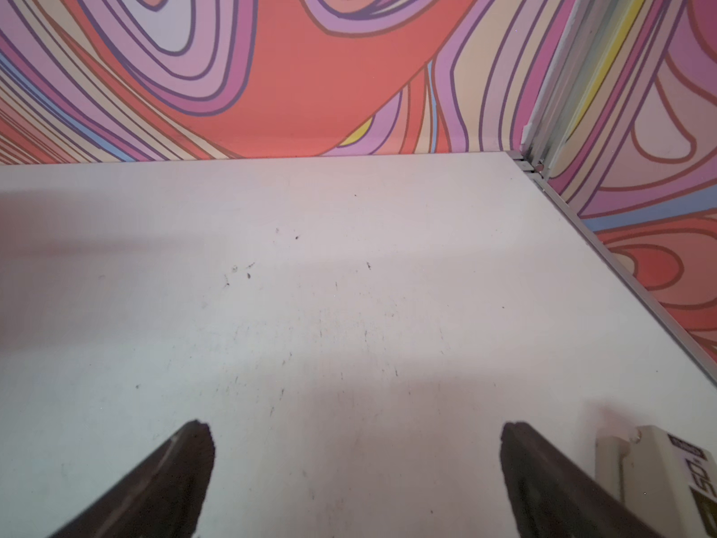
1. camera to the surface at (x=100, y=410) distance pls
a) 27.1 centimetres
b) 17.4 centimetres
b
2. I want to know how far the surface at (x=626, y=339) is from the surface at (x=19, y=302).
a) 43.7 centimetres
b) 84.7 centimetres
a
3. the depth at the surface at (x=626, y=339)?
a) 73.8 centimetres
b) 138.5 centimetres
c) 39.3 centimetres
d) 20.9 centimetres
d
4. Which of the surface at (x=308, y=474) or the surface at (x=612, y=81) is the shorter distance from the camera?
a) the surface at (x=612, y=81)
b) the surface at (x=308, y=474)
b
